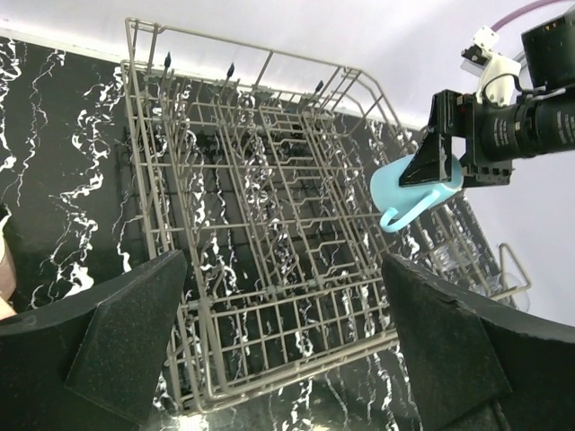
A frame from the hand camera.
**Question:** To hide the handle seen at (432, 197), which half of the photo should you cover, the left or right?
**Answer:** right

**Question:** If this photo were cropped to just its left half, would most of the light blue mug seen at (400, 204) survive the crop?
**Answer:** no

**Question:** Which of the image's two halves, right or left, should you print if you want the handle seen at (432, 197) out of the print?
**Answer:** left

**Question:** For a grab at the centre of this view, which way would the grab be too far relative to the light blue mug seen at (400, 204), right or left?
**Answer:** left

